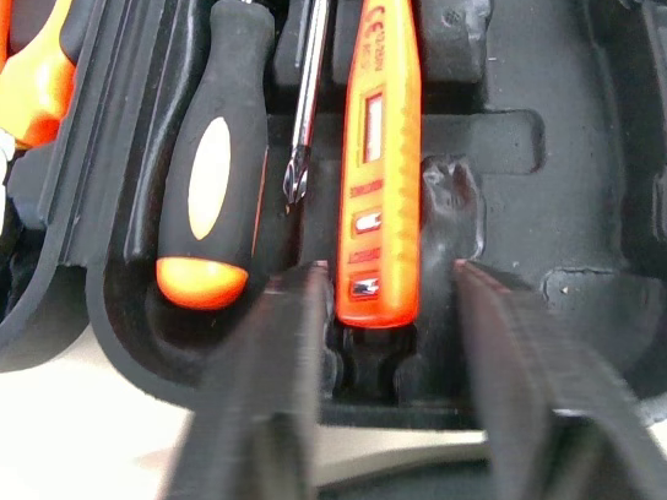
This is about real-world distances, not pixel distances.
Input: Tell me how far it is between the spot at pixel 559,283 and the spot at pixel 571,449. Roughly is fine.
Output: The distance is about 2 inches.
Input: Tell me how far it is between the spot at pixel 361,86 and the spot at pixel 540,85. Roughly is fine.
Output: The distance is about 2 inches.
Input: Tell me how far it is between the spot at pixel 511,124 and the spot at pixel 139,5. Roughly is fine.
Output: The distance is about 4 inches.
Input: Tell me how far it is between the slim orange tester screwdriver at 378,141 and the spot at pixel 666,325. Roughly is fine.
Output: The distance is about 3 inches.
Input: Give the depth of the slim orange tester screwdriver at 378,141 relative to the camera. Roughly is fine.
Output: Estimated at 4 inches.
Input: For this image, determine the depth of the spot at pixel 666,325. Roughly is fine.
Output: Somewhere near 4 inches.
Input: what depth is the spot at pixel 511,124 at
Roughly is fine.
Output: 5 inches from the camera.
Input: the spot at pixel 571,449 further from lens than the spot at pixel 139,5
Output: No.
